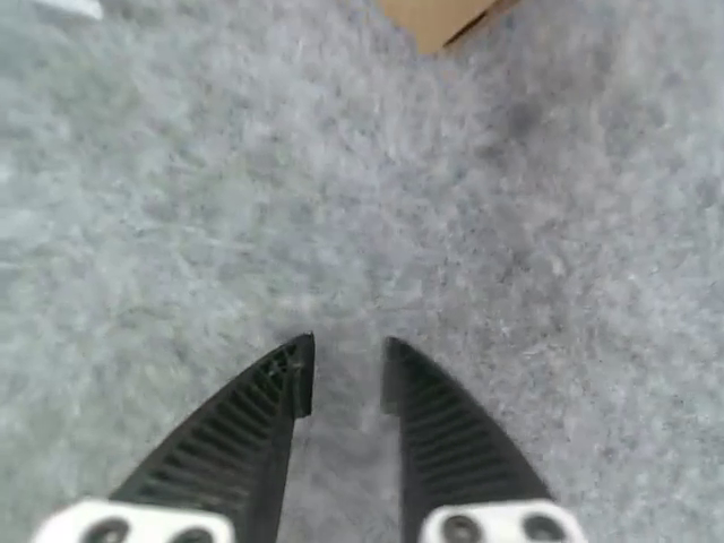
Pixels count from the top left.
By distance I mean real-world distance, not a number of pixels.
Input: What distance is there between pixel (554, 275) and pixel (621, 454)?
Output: approx 6.1 centimeters
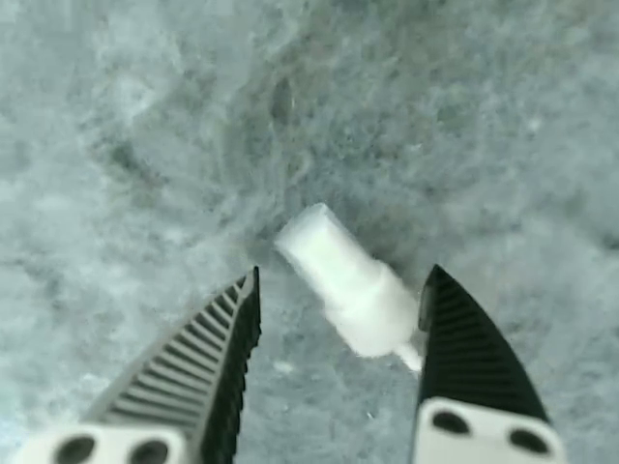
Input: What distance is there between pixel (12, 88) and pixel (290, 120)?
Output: approx 6.9 centimeters
